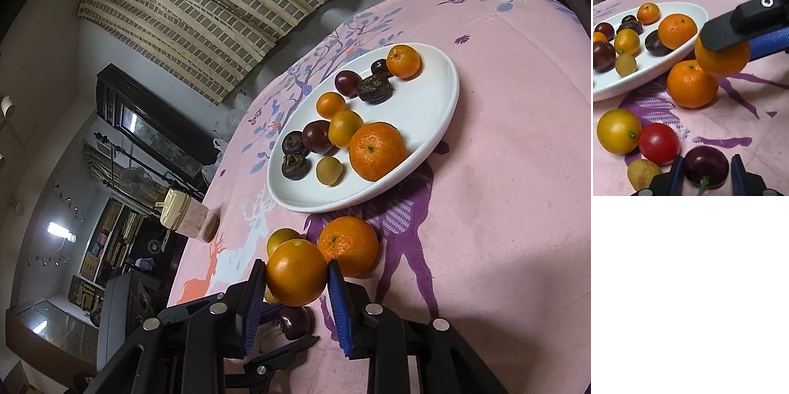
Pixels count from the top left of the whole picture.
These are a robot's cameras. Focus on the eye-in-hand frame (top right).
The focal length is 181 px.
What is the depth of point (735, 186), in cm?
10.4
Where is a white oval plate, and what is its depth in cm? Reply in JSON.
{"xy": [643, 71], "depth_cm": 14.9}
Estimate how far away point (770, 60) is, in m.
0.200
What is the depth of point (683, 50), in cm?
16.7
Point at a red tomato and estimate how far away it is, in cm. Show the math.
Pixel: (659, 143)
Endpoints: (646, 158), (671, 128)
Size in pixels = √((671 − 646)² + (158 − 128)²) = 39 px
Real size ≈ 2.8 cm
Depth = focal length × real size ÷ size in pixels = 181 × 2.8 ÷ 39 = 13.0 cm
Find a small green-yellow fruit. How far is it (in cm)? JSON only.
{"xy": [643, 174], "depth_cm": 10.8}
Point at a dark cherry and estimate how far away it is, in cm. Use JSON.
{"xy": [706, 166], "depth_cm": 10.7}
